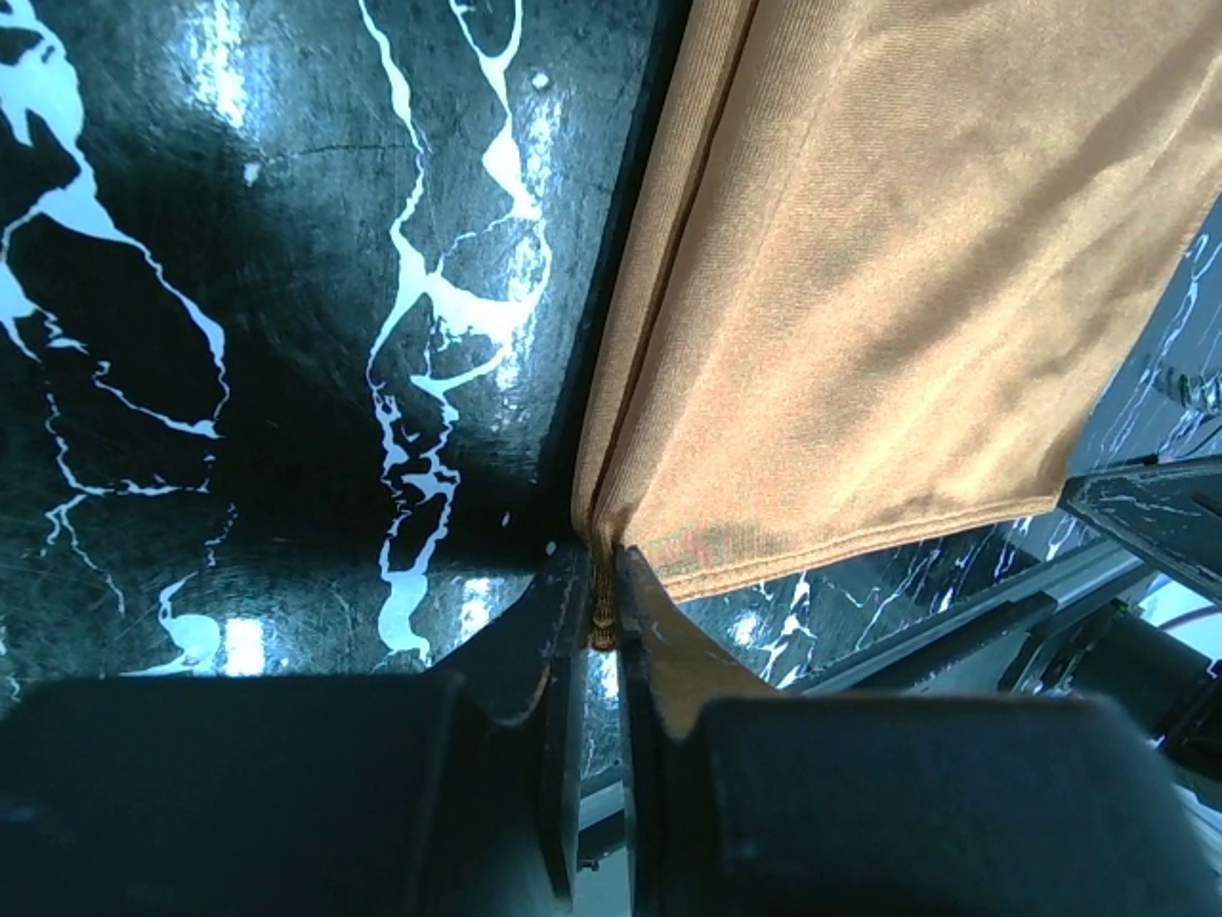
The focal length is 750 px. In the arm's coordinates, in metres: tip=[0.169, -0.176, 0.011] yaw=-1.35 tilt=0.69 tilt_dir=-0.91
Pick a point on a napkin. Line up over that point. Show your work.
Napkin: pixel (898, 289)
Going straight down, the gripper lands at: (604, 562)
Offset right in the picture ≈ 0.084 m
Offset up in the picture ≈ 0.038 m
Picture right, in the arm's axes = (cos(yaw), sin(yaw)) = (cos(-1.35), sin(-1.35)) = (0.219, -0.976)
Picture up, in the arm's axes = (-sin(yaw), cos(yaw)) = (0.976, 0.219)
Move = offset right · picture right + offset up · picture up = 0.084 · (0.219, -0.976) + 0.038 · (0.976, 0.219) = (0.055, -0.074) m
Goal = tip + move = (0.169, -0.176) + (0.055, -0.074) = (0.224, -0.250) m
Length of the move = √(0.055² + (-0.074)²) = 0.092 m
Lined up already (within 0.02 m)? 0.092 ≥ 0.02, so no
